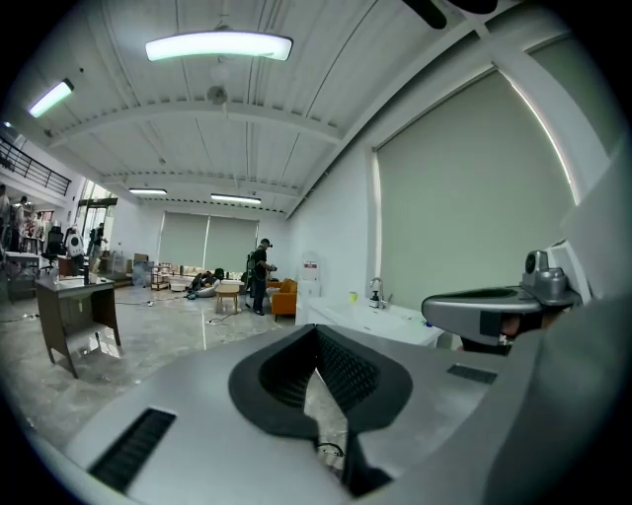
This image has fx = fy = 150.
more distant: point (433, 226) or point (328, 139): Point (328, 139).
deeper of point (199, 266) and point (252, 163): Point (199, 266).
point (211, 303) to point (199, 266) straight line: 1.59 m.
point (211, 303) observed depth: 3.23 m.
point (179, 271) vs point (317, 231) nearer: Point (317, 231).
point (317, 231) to point (328, 139) straight line: 1.50 m.
